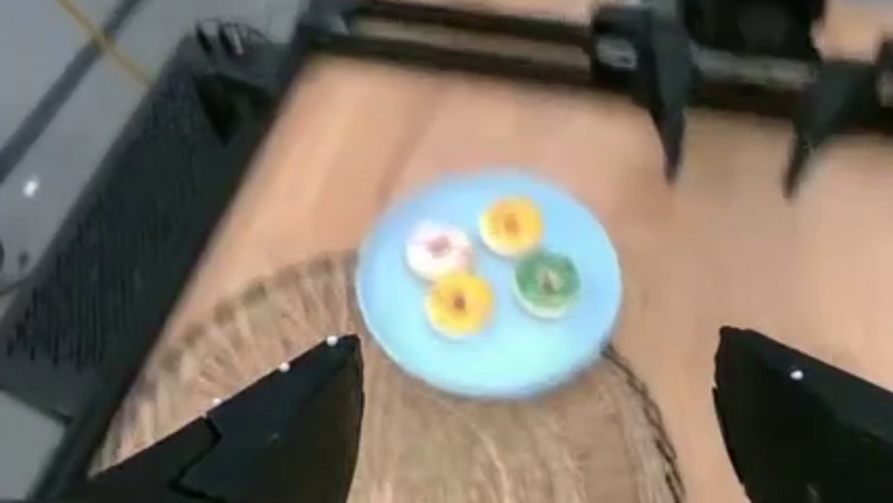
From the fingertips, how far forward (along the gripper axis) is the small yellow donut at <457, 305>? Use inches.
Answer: About 12.4 inches, forward only.
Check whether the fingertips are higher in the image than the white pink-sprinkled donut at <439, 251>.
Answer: No.
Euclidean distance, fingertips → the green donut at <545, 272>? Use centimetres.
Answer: Looks like 36.2 centimetres.
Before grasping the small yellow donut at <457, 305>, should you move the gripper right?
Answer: no
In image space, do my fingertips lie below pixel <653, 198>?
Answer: Yes.
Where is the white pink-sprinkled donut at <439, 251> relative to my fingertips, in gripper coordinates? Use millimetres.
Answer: Shift 34 millimetres left, 123 millimetres down and 351 millimetres forward.
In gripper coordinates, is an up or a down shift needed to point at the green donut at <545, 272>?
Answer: For pointing at the green donut at <545, 272>, the required vertical shift in the gripper's own frame is down.
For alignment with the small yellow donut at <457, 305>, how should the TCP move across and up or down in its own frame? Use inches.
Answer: The sideways and vertical offset from the gripper's axis to the small yellow donut at <457, 305> is 0.8 inches left and 5.8 inches down.
